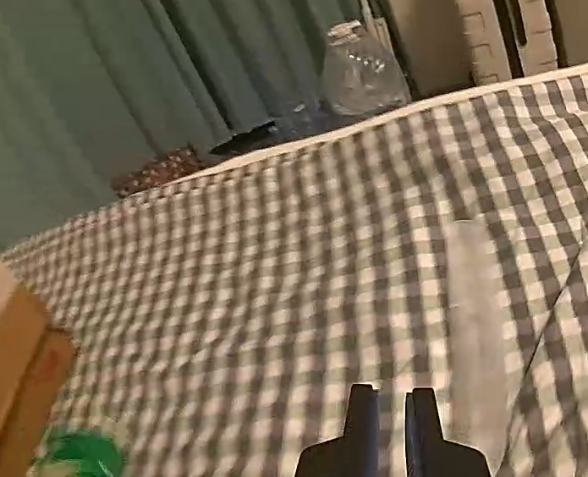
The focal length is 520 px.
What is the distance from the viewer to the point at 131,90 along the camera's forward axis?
1877 mm

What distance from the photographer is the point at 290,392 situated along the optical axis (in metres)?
0.277

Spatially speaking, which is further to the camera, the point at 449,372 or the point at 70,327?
the point at 70,327

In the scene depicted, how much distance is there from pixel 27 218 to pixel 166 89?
3.286 feet

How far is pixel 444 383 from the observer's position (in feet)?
0.781

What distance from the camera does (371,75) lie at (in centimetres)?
146.9

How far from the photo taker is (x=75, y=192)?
1.436 metres

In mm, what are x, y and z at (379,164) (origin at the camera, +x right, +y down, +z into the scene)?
(61, -54, 371)

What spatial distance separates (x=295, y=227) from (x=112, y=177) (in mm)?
1489

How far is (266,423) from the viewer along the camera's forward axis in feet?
0.877

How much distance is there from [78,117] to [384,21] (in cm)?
115.9

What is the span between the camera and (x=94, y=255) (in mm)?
495

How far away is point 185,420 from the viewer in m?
0.295

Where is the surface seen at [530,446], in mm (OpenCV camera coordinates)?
(98, 88, 191)

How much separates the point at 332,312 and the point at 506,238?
0.112 meters

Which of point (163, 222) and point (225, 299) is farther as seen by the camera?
point (163, 222)

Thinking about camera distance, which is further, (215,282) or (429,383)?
(215,282)

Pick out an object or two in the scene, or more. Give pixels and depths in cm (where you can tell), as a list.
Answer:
- water jug (361, 72)
- pale translucent strip (475, 326): 25.4 cm
- packet (79, 474)
